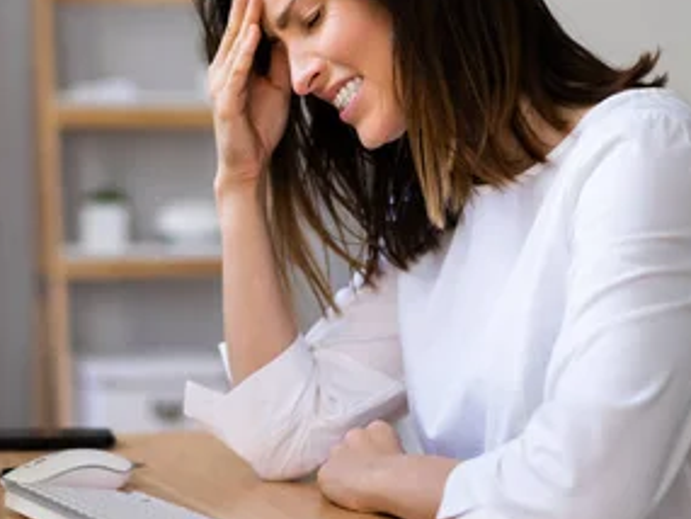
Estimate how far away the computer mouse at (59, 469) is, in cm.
171.5
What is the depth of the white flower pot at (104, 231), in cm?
386.5
